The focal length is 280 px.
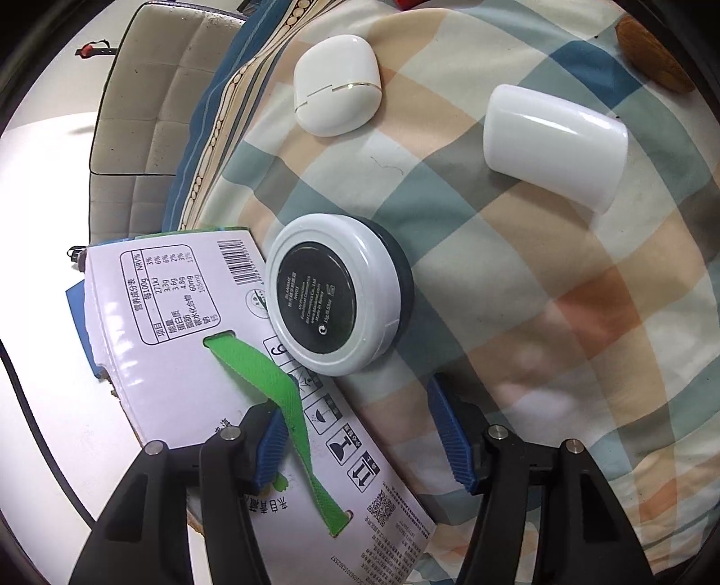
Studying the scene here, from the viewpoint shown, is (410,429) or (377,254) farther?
(410,429)

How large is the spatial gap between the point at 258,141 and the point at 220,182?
4.6 cm

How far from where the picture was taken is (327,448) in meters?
0.117

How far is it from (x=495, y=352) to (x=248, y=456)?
0.090 metres

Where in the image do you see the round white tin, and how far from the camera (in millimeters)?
(335, 295), 95 millimeters

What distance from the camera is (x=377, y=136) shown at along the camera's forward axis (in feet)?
0.307

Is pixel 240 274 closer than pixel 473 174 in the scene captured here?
No

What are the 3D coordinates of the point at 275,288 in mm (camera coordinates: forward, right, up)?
(115, -37, 7)

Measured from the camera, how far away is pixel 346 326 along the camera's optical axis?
0.313ft

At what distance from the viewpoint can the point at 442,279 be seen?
97 millimetres

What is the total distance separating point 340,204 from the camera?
112mm

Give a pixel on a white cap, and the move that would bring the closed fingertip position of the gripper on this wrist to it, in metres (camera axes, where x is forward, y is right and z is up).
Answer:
(555, 144), offset (-0.083, 0.049, 0.075)

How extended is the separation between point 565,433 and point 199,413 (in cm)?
14.5

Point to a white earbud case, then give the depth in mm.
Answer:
(335,85), 82 mm

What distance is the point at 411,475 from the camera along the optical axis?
0.436 feet

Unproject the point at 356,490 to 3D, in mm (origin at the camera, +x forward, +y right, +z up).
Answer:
(115, -3, -91)

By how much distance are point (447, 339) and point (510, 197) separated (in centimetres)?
5.7

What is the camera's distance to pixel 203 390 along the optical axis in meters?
0.094

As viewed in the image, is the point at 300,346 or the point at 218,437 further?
the point at 300,346

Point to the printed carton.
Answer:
(179, 324)

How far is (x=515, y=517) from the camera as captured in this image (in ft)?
0.136

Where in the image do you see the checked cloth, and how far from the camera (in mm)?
(562, 315), 75 mm
